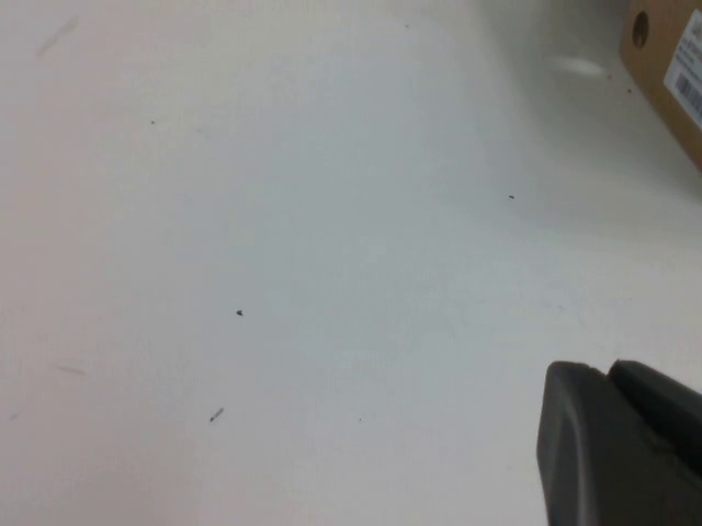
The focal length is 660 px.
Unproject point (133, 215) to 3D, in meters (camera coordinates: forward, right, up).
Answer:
(0.314, -0.100, 0.030)

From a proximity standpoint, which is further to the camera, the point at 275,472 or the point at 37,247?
the point at 37,247

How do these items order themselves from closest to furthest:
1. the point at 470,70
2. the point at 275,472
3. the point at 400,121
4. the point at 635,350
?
the point at 275,472
the point at 635,350
the point at 400,121
the point at 470,70

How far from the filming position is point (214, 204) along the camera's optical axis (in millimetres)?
327

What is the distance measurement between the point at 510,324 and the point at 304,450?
11.0cm

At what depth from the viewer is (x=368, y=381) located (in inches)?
10.12

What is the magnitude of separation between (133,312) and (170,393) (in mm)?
45

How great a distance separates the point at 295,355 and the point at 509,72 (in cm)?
30.2

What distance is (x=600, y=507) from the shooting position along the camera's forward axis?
0.210 feet

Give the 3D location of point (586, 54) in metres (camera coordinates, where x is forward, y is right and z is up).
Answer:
(0.508, 0.181, 0.170)

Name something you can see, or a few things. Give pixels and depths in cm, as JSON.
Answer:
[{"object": "box", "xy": [664, 56], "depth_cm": 44.3}]

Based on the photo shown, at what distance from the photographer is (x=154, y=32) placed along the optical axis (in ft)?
1.492

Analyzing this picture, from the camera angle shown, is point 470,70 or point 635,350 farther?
point 470,70

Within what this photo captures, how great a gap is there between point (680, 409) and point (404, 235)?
0.238m

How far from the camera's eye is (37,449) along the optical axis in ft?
0.729

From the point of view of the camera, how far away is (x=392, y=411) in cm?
24.8

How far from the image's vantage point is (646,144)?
41.6 centimetres

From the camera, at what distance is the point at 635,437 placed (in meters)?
0.083
